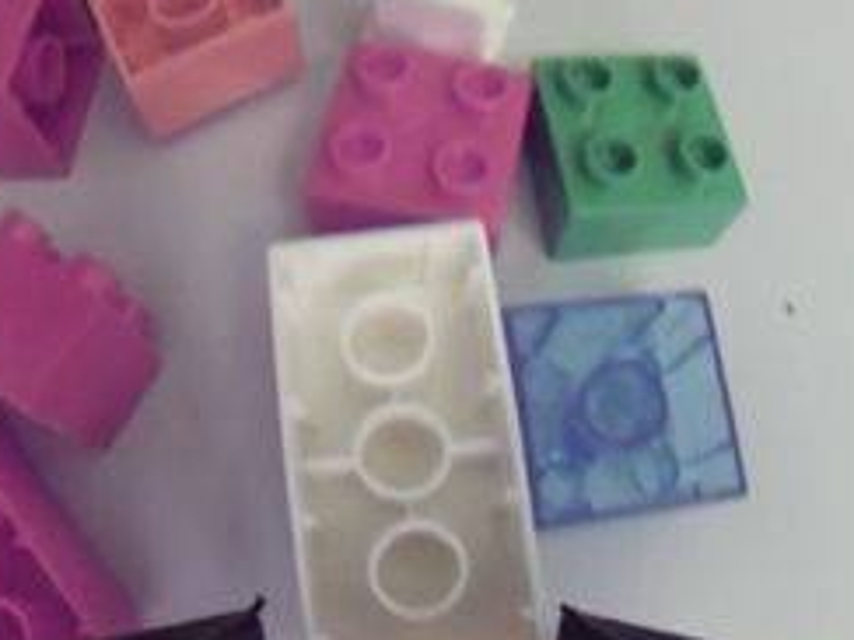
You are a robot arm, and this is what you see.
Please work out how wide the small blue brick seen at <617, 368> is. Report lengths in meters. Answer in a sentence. A grasp on the small blue brick seen at <617, 368> requires a jaw opening of about 0.030 m.
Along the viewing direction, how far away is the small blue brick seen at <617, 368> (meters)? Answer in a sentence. The camera sees the small blue brick seen at <617, 368> at a depth of 0.110 m.
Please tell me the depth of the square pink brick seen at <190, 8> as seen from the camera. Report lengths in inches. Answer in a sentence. The square pink brick seen at <190, 8> is at a depth of 5.0 in.
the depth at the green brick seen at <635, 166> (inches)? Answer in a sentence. The camera sees the green brick seen at <635, 166> at a depth of 4.5 in.
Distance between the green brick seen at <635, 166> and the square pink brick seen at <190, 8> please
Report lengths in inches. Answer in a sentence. The vector from the green brick seen at <635, 166> to the square pink brick seen at <190, 8> has a length of 3.3 in.
